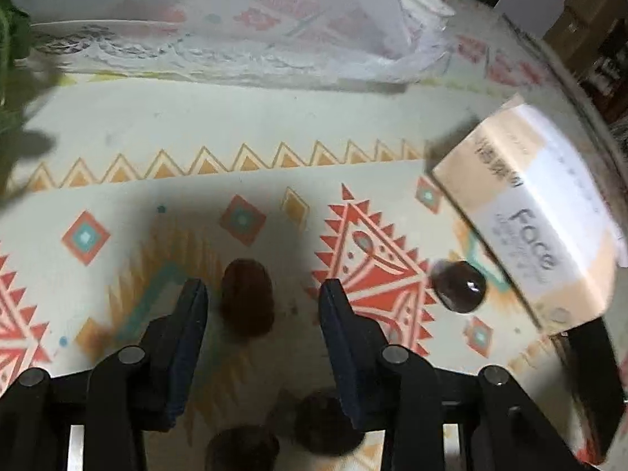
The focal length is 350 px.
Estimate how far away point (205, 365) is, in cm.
12.2
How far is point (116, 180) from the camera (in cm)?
15.1
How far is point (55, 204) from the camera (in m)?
0.138
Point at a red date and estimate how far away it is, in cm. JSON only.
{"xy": [247, 302], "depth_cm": 12.2}
